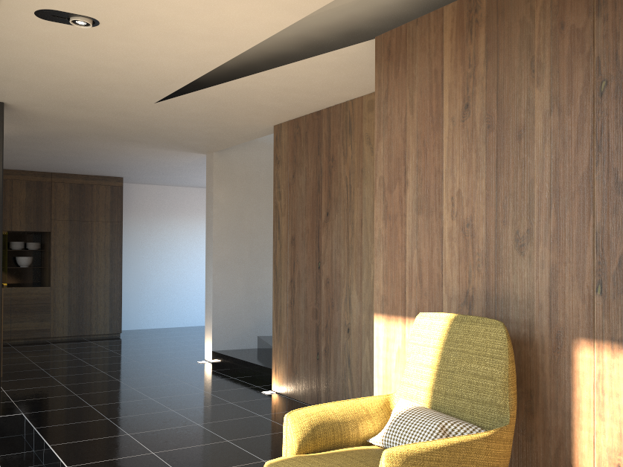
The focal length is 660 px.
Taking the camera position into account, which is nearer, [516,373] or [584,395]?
[584,395]

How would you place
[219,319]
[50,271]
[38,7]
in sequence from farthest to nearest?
1. [50,271]
2. [219,319]
3. [38,7]

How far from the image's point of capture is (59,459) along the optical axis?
4418 mm

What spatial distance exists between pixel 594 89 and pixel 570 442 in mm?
1488

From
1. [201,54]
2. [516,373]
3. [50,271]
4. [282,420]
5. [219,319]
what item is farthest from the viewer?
[50,271]

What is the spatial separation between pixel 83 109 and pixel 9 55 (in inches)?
64.0

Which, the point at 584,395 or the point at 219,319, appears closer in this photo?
the point at 584,395

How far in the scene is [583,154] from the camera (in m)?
2.77

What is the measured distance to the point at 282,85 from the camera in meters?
5.15

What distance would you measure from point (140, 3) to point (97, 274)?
813 cm

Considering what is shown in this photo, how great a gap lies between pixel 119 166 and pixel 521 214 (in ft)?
25.8

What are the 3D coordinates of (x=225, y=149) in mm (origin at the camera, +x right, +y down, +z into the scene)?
(-1114, -1080, 8564)

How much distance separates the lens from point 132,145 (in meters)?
8.00

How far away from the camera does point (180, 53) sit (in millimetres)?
4379

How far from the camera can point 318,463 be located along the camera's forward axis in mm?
2670

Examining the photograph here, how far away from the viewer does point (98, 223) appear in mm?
11008

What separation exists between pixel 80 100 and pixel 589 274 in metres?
4.53

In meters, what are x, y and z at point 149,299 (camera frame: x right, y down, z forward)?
(-3.01, 1.23, 12.34)

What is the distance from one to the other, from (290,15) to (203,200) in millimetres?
9534

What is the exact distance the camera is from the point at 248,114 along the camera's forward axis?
620cm

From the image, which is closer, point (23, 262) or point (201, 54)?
point (201, 54)

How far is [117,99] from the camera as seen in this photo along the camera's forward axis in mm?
5657

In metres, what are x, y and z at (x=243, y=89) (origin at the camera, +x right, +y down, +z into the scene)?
(-0.55, -1.15, 5.29)
